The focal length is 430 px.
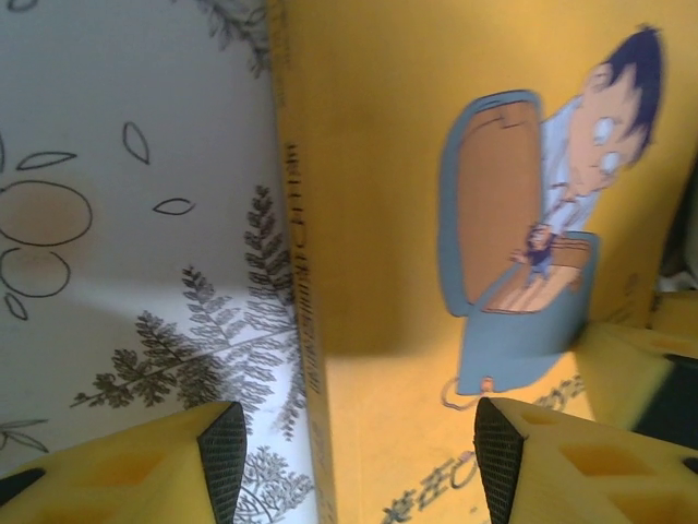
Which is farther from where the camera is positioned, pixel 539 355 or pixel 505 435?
pixel 539 355

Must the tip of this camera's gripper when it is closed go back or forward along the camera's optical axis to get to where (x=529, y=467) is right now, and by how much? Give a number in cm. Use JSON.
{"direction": "back", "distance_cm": 2.7}

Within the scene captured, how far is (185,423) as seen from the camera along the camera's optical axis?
0.08 m

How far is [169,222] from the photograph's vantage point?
3.04 inches

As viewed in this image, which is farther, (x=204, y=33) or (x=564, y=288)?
(x=564, y=288)

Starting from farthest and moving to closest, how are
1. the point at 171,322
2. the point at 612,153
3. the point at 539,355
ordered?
the point at 539,355
the point at 612,153
the point at 171,322

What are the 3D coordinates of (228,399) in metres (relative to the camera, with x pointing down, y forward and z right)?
(0.032, 0.099, -0.029)

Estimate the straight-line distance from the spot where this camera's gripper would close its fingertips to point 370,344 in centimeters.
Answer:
1.6

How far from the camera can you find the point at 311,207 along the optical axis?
7.7 centimetres

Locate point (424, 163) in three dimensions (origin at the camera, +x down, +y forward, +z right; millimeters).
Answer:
(-20, 84, 14)

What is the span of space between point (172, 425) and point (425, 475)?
8.4cm

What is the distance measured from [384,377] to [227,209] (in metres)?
0.05

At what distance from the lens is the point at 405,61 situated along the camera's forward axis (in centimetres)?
7.4

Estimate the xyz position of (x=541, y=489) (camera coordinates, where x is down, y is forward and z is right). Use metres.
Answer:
(0.034, 0.063, 0.028)

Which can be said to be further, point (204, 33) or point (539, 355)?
point (539, 355)

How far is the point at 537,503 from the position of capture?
0.07 metres

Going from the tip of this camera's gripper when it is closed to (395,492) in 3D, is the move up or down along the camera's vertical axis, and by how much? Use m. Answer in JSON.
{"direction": "down", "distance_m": 0.033}

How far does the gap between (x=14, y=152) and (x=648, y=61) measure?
0.14m

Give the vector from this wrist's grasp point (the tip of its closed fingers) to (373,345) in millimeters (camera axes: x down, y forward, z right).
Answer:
(-16, 3, 3)

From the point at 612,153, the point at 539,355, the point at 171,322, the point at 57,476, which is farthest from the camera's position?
the point at 539,355

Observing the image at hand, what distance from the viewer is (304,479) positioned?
124mm

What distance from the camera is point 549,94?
0.10 meters

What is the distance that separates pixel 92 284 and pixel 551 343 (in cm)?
13.1

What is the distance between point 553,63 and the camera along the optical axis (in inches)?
3.61

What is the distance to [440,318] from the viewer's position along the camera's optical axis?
0.343ft

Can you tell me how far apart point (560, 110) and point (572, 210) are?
0.03m

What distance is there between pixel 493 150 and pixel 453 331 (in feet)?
0.15
